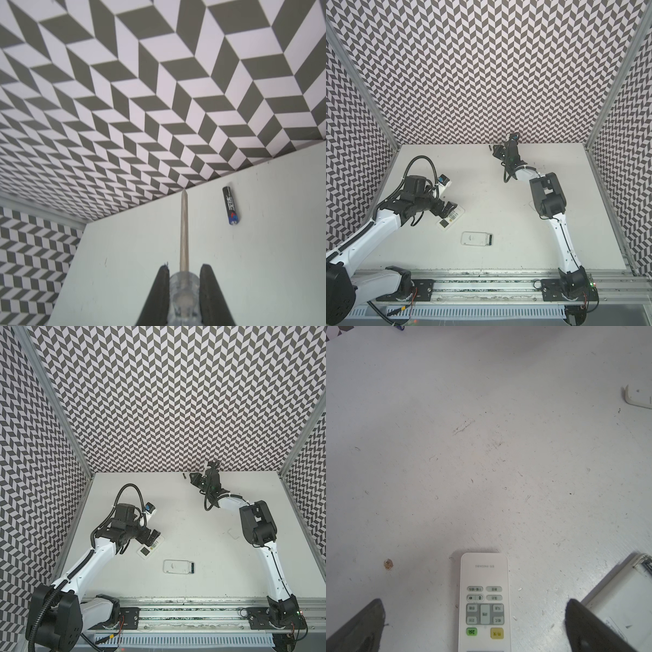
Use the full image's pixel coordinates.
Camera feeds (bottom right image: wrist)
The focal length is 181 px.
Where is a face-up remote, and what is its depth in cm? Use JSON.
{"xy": [484, 571], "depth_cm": 20.5}
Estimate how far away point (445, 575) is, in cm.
21.7
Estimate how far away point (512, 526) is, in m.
0.23
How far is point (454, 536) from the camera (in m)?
0.23
